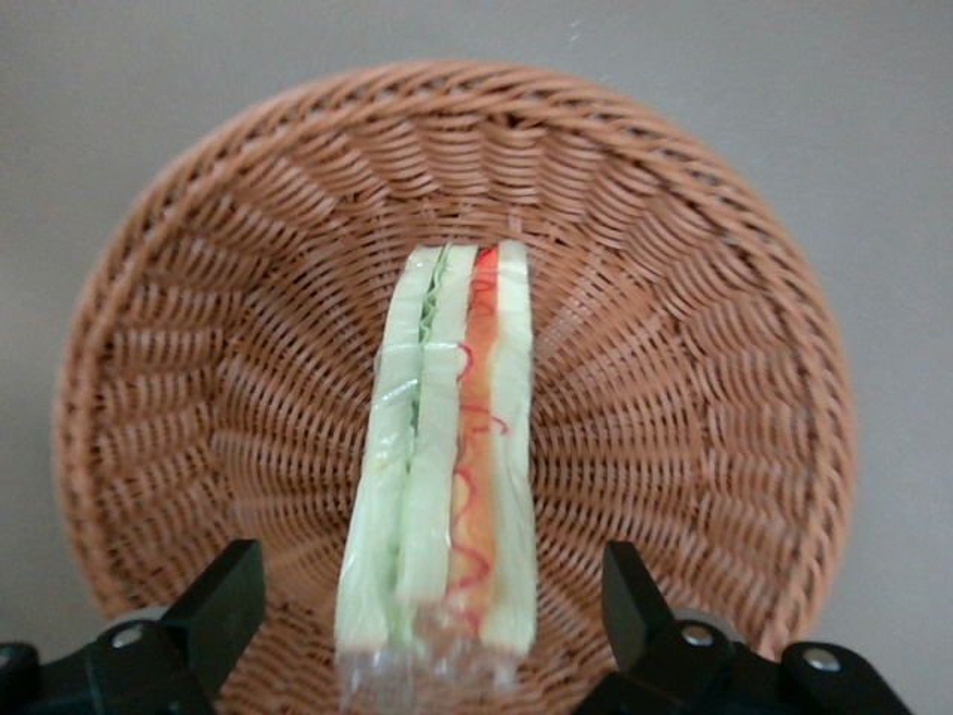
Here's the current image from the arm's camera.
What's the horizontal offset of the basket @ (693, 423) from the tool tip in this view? Close to 10.3 centimetres right.
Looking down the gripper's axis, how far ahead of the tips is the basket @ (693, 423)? It's 8.5 centimetres.
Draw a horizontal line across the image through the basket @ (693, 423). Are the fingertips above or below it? The fingertips appear below the basket @ (693, 423) in the image.
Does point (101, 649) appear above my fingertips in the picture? No.
